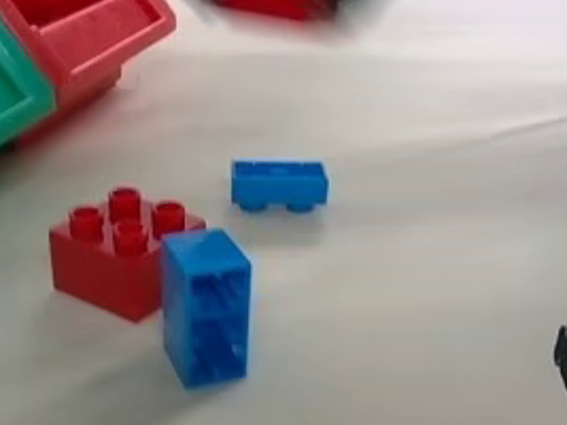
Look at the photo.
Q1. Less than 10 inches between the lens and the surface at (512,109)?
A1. No

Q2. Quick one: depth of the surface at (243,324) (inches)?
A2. 8.1

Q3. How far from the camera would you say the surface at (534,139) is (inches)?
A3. 14.8

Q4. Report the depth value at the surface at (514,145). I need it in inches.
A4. 14.4

